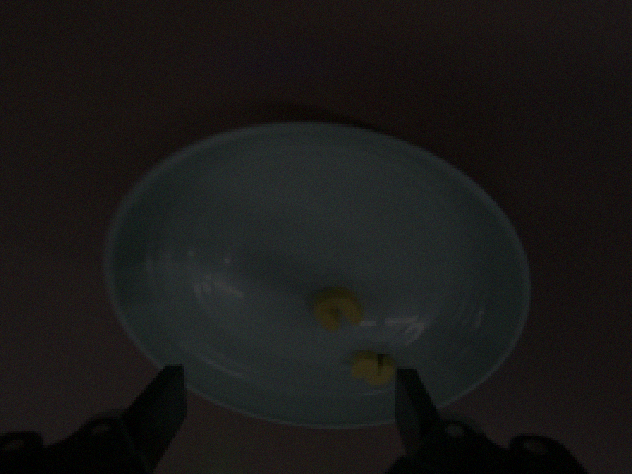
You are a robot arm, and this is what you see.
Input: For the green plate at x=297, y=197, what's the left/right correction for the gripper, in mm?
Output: 2 millimetres right
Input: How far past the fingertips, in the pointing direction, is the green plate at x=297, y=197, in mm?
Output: roughly 14 millimetres
